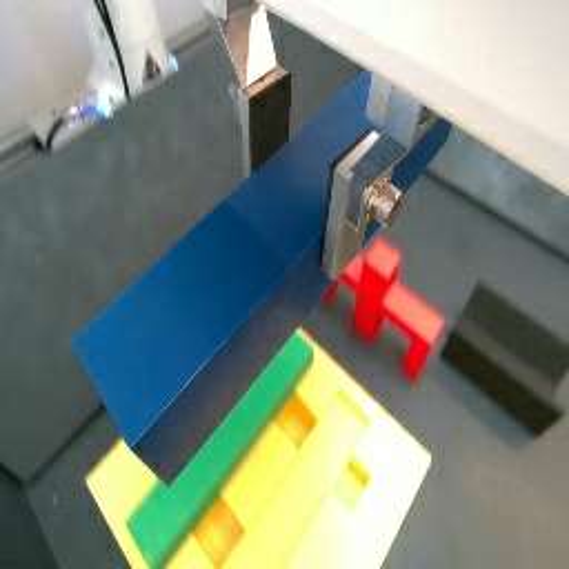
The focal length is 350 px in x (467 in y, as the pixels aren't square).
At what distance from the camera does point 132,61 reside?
0.51 m

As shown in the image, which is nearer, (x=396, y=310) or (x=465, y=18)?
(x=465, y=18)

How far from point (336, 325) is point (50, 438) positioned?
13.71 inches

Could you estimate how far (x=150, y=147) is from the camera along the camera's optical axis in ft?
1.42

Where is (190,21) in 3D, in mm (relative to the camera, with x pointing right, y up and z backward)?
(-223, 508, -879)

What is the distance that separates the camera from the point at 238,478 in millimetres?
320

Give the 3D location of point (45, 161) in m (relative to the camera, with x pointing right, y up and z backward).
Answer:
(-0.251, 0.102, -0.372)

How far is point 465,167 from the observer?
56.1 centimetres

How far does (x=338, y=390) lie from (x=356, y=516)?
0.300 feet

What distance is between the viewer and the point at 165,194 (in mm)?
445

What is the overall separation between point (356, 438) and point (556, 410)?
0.675 ft

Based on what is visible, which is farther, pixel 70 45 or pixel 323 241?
pixel 70 45

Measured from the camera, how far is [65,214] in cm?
38.3

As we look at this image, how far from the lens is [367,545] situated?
0.29 metres

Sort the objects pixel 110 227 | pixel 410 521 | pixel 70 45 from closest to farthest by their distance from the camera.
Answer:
pixel 410 521 → pixel 110 227 → pixel 70 45

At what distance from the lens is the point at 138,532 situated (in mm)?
276

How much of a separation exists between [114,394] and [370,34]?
0.361 feet

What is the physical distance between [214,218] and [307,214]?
0.135ft

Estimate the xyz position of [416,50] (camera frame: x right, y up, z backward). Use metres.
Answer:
(0.025, 0.032, -0.063)

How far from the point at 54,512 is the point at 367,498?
319mm

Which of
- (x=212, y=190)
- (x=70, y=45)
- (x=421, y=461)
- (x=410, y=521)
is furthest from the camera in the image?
(x=70, y=45)

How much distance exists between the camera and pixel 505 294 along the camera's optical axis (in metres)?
0.47

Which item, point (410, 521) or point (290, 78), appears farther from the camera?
point (410, 521)
